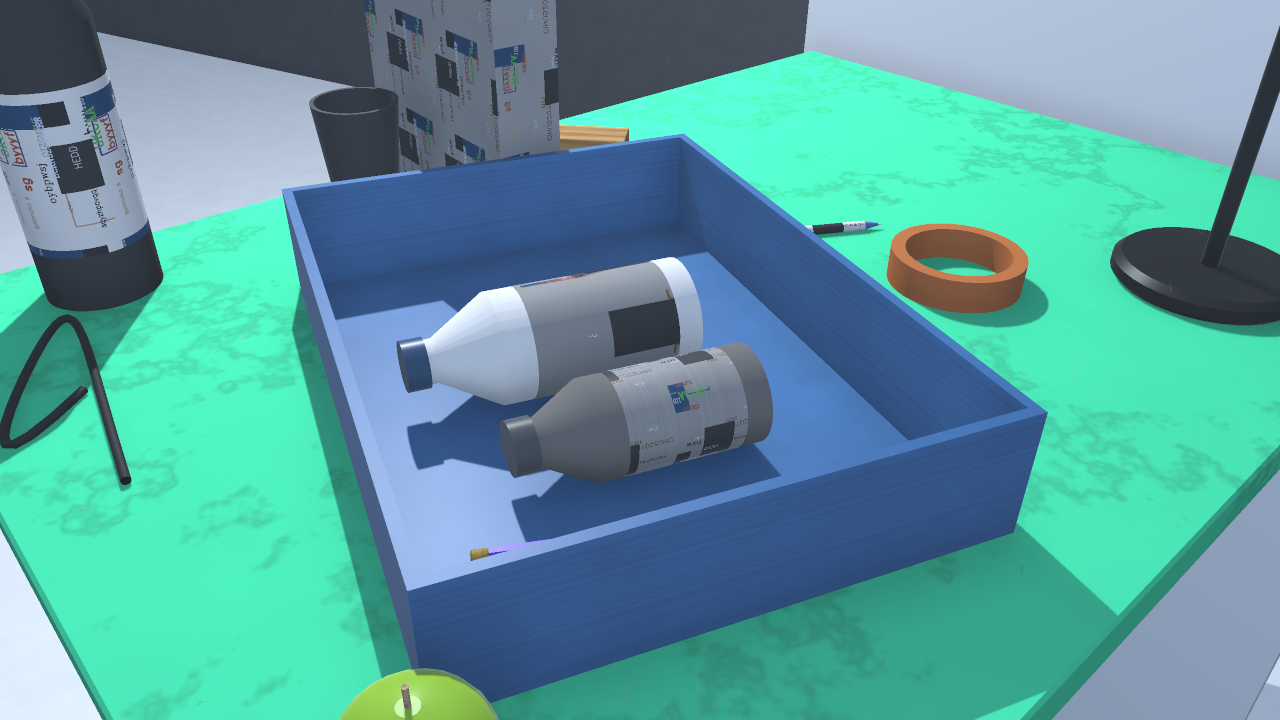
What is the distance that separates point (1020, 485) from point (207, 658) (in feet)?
1.26

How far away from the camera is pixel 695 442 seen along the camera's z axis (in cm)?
52.1

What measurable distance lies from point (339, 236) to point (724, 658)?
42.2 centimetres

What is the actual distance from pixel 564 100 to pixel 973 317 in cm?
285.2

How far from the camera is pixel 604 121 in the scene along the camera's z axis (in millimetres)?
1019

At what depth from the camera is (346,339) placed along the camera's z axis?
0.65m

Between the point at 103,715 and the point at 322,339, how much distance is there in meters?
0.23

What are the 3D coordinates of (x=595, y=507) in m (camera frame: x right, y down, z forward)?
(-0.023, 0.076, 0.516)

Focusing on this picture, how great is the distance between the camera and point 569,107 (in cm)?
337.6

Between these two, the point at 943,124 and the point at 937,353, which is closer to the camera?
the point at 937,353

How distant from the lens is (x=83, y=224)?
0.65 meters

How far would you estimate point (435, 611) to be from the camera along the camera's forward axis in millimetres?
378

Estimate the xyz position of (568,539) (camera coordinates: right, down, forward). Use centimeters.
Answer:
(-2.8, 7.0, 39.1)

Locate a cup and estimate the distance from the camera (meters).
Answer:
[358,133], 0.746 meters

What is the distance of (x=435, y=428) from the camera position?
1.875 feet

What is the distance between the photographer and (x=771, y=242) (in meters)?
0.67

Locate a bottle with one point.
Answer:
(558,332)

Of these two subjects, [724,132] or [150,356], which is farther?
[724,132]

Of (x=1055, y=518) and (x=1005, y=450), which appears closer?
(x=1005, y=450)
